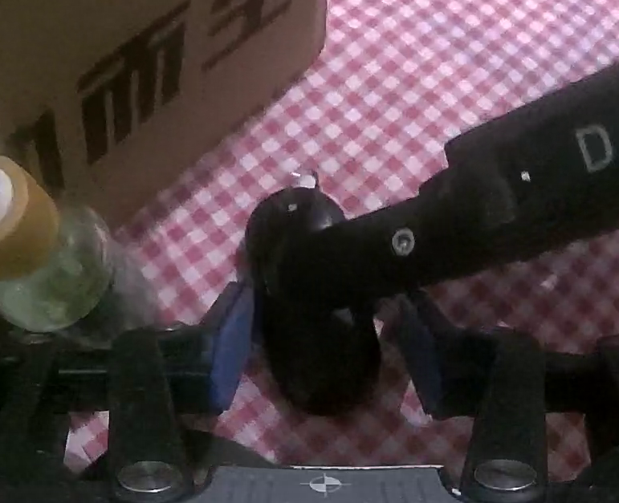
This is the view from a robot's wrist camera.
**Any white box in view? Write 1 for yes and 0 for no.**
0

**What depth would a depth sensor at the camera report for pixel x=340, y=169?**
0.183 meters

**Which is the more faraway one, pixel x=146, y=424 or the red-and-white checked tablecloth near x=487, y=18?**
the red-and-white checked tablecloth near x=487, y=18

